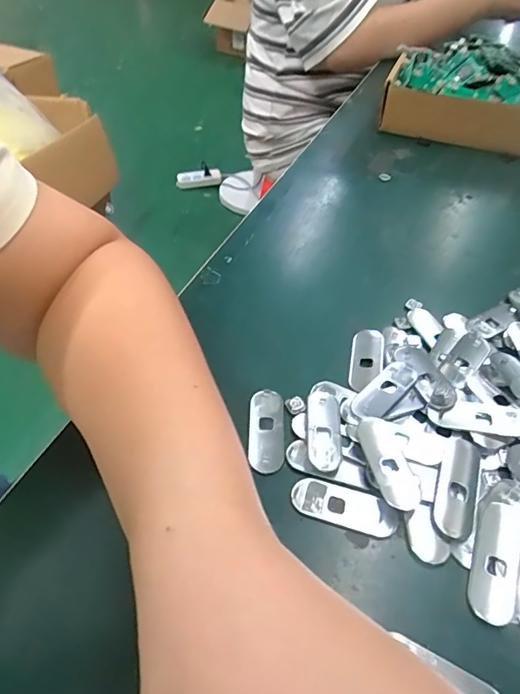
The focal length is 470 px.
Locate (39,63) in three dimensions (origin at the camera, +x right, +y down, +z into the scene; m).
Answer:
(-0.699, -0.895, 1.403)

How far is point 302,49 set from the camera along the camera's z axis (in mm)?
693

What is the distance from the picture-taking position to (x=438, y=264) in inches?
15.51

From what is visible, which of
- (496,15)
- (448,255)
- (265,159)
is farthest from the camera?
(265,159)

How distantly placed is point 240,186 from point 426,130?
1.157 meters

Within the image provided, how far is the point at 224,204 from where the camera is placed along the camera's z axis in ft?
5.074

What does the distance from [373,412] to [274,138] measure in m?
0.724

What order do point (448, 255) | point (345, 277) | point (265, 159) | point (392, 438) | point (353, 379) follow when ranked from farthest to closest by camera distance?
point (265, 159) → point (345, 277) → point (448, 255) → point (353, 379) → point (392, 438)

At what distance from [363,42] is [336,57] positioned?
44mm

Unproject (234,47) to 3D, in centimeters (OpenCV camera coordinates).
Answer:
(-12.2, -146.8, 218.0)

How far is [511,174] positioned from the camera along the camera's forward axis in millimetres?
469

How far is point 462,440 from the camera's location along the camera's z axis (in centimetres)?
25.4

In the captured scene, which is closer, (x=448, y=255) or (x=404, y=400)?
(x=404, y=400)

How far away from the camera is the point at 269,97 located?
820 mm

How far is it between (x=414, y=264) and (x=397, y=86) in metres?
0.228

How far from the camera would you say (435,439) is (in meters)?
0.258

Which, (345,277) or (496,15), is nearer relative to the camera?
(345,277)

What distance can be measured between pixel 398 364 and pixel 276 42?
71.5cm

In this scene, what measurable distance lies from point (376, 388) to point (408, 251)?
0.533ft

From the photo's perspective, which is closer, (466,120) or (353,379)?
(353,379)

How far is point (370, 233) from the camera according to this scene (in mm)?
402

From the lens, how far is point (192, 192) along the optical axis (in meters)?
1.600

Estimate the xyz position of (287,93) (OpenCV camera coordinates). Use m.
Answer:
(0.050, -0.453, 0.803)
